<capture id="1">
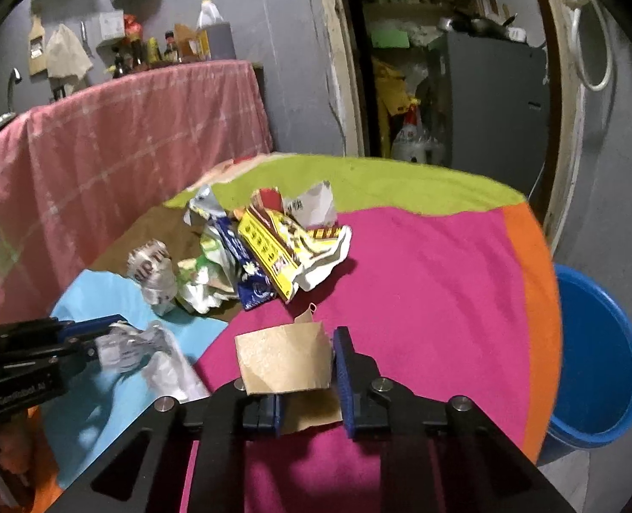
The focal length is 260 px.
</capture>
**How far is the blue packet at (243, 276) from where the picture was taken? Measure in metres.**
Approximately 0.157 meters

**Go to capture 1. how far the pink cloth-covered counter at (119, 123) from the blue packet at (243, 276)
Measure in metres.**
Approximately 0.352 meters

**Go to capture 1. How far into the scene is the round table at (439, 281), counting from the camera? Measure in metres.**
Approximately 0.148 meters

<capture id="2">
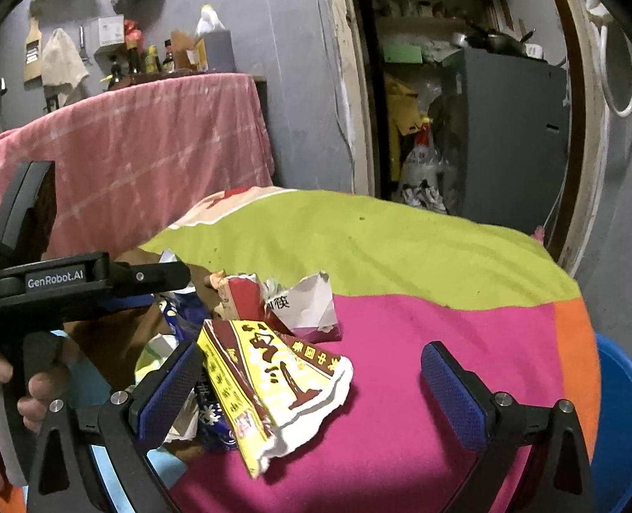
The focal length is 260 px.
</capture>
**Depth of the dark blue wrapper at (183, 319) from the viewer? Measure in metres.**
Approximately 0.135 meters

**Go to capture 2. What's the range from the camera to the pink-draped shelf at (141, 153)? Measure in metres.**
Approximately 0.306 meters

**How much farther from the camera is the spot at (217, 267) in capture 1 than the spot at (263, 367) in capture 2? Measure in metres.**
0.047 meters

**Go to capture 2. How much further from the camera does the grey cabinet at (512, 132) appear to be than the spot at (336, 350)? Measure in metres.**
Approximately 0.539 meters

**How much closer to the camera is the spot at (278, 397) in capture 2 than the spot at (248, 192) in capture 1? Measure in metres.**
0.227 meters

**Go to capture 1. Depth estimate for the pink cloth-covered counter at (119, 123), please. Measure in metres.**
Approximately 0.275 meters

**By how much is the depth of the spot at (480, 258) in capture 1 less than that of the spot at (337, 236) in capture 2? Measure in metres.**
0.090 meters

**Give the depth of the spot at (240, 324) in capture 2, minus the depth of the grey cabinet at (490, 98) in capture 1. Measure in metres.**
-0.588 meters

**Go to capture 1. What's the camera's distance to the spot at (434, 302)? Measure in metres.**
Approximately 0.138 meters

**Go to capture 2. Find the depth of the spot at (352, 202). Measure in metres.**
Approximately 0.308 meters

